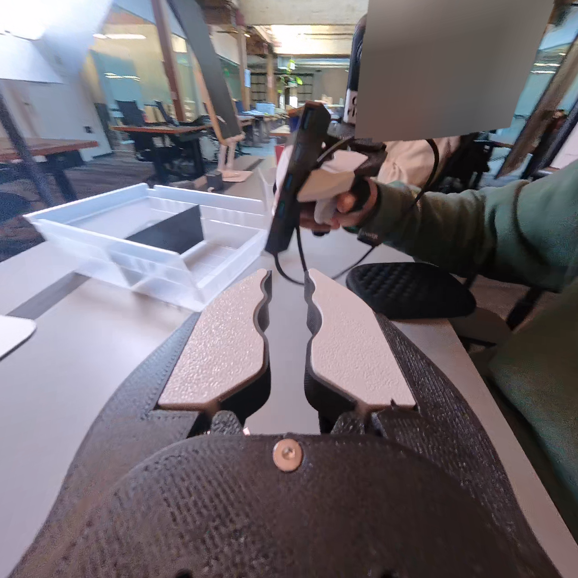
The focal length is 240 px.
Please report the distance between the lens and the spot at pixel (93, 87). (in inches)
182.9 inches

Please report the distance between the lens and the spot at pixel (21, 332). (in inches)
11.9 inches

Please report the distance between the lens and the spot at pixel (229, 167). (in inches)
48.0 inches

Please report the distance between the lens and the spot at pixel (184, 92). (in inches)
186.6 inches

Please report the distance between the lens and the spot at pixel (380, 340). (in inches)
3.2 inches

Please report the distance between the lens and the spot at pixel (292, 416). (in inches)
9.1 inches

